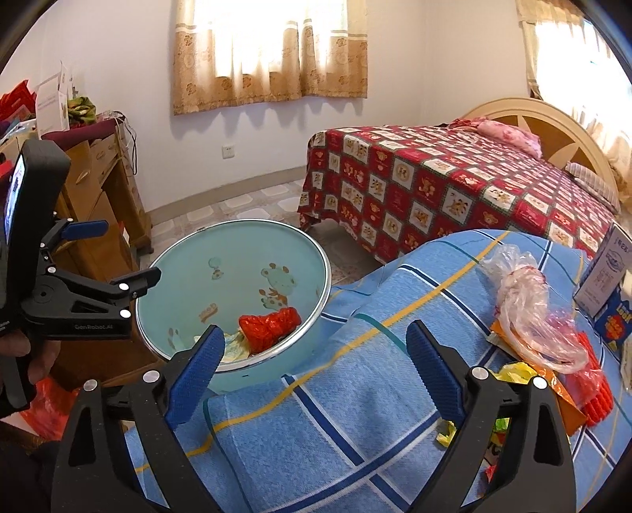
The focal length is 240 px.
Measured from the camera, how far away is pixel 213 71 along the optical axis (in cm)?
105.9

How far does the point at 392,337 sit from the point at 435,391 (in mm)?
93

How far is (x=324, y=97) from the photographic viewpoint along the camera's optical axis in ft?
5.380

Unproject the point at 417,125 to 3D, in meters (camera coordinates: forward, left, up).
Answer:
(2.360, -1.238, 1.570)

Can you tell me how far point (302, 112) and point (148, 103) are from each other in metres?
1.127

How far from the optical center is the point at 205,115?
1264 mm

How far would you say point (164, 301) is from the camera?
26.5cm

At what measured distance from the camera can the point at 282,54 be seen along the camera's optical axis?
1.199 m

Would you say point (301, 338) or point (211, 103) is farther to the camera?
point (211, 103)

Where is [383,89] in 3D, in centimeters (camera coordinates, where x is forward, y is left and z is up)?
(184.9, -68.4, 161.9)

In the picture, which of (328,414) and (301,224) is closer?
(328,414)

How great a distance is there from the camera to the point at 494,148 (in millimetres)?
1059

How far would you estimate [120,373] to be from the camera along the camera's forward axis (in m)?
0.546

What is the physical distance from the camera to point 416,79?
1942 millimetres

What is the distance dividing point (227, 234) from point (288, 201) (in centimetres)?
136.9

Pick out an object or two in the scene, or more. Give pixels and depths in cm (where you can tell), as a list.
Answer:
- crumpled clear plastic bag [525, 312]
- blue plaid blanket [316, 430]: 11.8 cm

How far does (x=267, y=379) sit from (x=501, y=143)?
2.099 m

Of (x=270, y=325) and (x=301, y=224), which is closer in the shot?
(x=270, y=325)
